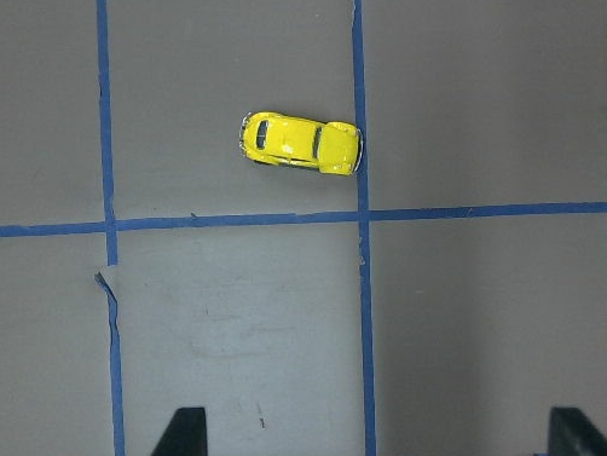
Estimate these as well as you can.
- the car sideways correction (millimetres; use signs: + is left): +63
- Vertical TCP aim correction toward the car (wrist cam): up
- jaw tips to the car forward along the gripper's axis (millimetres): 350
